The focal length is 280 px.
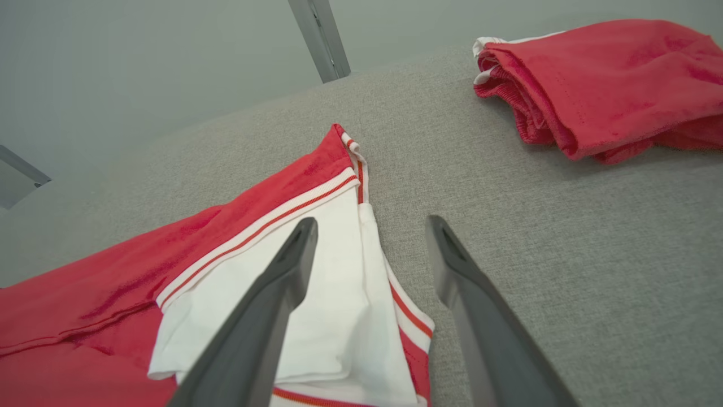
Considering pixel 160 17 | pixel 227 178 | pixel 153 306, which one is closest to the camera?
pixel 153 306

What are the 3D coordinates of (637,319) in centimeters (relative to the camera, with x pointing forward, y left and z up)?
(12.5, -13.0, -5.4)

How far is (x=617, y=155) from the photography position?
16.1cm

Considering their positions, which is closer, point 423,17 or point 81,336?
point 81,336

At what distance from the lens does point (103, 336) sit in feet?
0.65

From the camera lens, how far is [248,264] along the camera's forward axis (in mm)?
184

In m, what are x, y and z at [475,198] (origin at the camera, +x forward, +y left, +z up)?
(0.185, -0.076, 0.003)

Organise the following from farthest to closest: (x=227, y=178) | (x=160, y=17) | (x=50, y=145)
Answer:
(x=50, y=145)
(x=160, y=17)
(x=227, y=178)

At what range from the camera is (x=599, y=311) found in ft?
0.43

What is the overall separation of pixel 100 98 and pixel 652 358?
1012 millimetres

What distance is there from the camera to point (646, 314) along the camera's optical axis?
0.12 m

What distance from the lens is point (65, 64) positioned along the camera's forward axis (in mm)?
598

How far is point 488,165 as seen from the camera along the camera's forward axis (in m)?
0.20

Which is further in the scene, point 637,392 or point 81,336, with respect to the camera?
point 81,336

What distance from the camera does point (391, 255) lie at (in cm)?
17.7

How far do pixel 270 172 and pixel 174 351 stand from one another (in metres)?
0.16

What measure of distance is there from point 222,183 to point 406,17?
52.1cm

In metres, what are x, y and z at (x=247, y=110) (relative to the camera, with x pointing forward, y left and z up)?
(0.394, 0.162, 0.133)

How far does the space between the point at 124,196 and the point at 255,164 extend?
0.18 meters

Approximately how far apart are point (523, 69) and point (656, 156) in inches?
3.91

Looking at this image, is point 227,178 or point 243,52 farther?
point 243,52

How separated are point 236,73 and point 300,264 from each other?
0.70 metres

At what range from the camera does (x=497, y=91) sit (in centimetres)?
21.5
